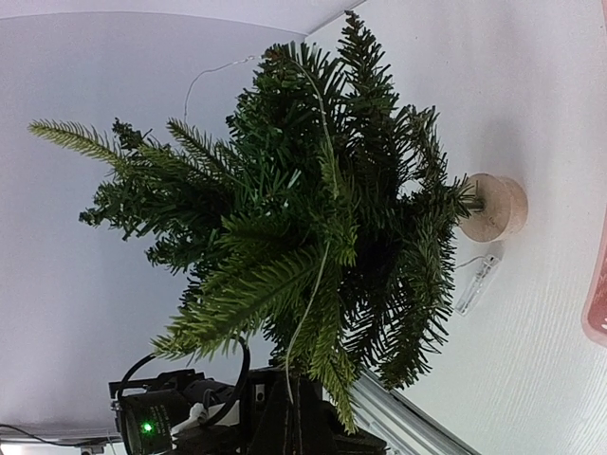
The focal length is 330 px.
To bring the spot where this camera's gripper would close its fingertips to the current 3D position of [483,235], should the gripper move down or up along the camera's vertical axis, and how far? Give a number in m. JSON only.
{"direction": "up", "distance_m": 0.044}

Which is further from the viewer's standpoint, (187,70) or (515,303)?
(187,70)

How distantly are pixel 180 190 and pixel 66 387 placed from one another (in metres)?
0.80

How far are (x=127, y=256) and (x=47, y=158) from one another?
28.1 cm

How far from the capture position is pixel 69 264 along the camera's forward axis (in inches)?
23.37

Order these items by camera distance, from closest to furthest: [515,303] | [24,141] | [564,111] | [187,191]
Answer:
1. [187,191]
2. [564,111]
3. [515,303]
4. [24,141]

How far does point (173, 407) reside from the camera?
228 mm

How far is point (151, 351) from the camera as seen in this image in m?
0.71

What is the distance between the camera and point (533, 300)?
0.29m

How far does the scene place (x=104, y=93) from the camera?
0.57 m

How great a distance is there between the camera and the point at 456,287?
1.306 feet

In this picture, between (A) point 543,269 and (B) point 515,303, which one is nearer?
(A) point 543,269

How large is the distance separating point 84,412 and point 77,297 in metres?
0.34

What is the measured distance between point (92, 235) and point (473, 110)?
2.403 ft

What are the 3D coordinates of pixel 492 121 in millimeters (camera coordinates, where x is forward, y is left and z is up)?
(332, -237, 129)

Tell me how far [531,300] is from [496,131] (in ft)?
0.66

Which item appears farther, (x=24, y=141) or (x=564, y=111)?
(x=24, y=141)

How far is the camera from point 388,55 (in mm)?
485

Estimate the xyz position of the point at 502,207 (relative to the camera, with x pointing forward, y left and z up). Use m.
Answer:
(0.290, -0.211, 0.022)

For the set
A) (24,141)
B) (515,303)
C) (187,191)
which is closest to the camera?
(187,191)

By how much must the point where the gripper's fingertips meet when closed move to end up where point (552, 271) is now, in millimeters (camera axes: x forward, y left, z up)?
(181, -274, 6)

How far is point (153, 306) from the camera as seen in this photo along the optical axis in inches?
27.41

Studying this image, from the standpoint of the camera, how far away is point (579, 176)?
0.24 metres

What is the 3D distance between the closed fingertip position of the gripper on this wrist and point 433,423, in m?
0.48

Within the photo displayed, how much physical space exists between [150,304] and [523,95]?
794mm

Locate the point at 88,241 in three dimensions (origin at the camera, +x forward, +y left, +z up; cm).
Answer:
(60.7, 45.0, -2.8)

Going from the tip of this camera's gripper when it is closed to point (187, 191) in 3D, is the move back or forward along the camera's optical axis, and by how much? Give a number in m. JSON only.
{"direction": "forward", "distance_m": 0.076}
